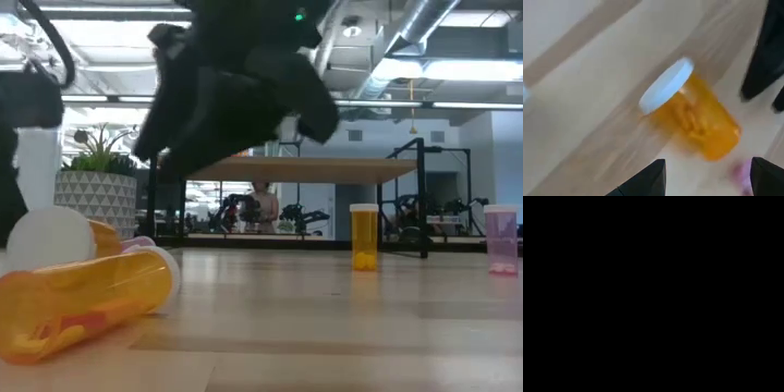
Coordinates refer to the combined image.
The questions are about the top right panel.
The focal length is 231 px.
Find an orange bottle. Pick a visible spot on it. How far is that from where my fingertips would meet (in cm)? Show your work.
Where the fingertips would meet: pixel (711, 167), depth ≈ 10.9 cm
Orange bottle: pixel (691, 111), depth ≈ 16.2 cm
Forward = object depth − fingertip depth = 16.2 − 10.9 = 5.3 cm
Right of the fingertips ≈ -0.8 cm
Down from the fingertips ≈ -3.0 cm
Total distance = √(forward² + right² + down²) = √(5.3² + (-0.8)² + (-3.0)²) = 6.1 cm
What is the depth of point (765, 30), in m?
0.167
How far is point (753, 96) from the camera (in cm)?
18.7
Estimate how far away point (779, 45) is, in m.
0.162
